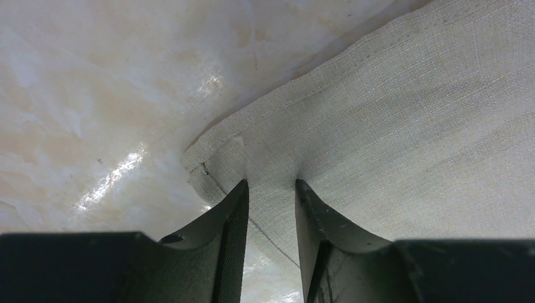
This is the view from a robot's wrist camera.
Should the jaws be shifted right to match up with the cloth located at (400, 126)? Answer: yes
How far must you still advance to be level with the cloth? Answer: 0.012 meters
